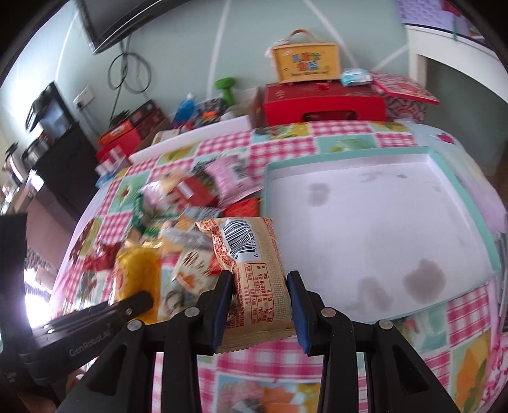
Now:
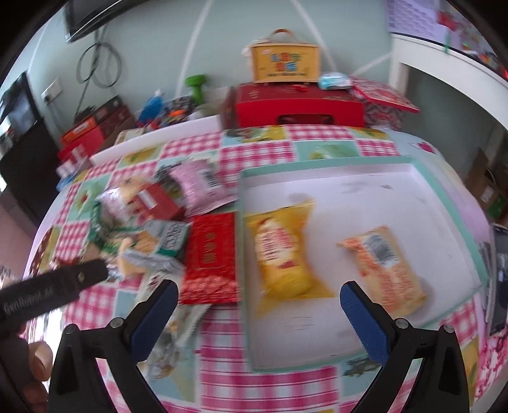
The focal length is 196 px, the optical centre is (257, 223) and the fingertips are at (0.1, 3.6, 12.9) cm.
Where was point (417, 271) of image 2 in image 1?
[428, 257]
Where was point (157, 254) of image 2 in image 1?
[193, 231]
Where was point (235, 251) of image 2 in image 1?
[260, 231]
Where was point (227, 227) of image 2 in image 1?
[253, 212]
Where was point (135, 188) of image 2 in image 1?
[174, 181]
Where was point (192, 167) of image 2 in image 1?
[224, 163]
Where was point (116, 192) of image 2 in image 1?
[157, 184]
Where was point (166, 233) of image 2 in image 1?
[202, 216]
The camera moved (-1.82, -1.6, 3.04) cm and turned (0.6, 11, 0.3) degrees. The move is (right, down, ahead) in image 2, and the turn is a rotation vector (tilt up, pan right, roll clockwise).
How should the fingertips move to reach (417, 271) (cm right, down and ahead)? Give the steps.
Match in image 1: (428, 257)
Lens distortion: significant, but it mostly cancels in the depth
With the camera's turn undone = (428, 257) rotated by (-0.6, -11, -0.3) degrees = (371, 254)
Shift in x = 371 − 417 = -46 px
Pixels from centre = 371 − 257 = 114 px
Depth = (focal length × move right − pixels from centre × move ahead) / shift = (196 × (-1.82) − 114 × 3.04) / (-46) = (-356.72 − 346.56) / (-46) = -703.28 / (-46) = 15.3 cm
Right of the camera ≈ 17.2 cm
Down from the camera ≈ 5.1 cm
From the fingertips = (right, down, depth) − fingertips = (17.2, 5.1, 15.3) − (0.1, 3.6, 12.9) = (17.1, 1.5, 2.4) cm
Would closing now pinch that exact spot? no
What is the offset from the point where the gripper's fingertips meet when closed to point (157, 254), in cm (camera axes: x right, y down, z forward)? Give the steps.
Match in image 1: (193, 231)
Lens distortion: too large to triangulate
Depth ≈ 16.5 cm
Right of the camera ≈ -9.4 cm
Down from the camera ≈ 2.9 cm
From the fingertips = (right, down, depth) − fingertips = (-9.4, 2.9, 16.5) − (0.1, 3.6, 12.9) = (-9.5, -0.7, 3.6) cm
Would closing now pinch that exact spot? no
